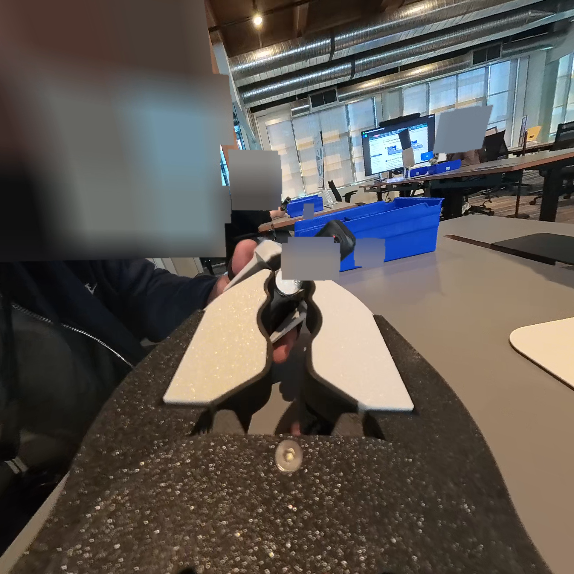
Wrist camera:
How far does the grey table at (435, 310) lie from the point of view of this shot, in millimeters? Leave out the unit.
305
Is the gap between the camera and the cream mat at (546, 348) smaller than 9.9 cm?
No
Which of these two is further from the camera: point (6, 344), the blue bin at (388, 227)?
blue bin at (388, 227)
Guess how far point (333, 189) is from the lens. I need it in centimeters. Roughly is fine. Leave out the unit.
436
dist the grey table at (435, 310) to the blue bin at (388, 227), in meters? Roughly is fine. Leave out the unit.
0.21
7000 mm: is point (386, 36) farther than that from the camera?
No
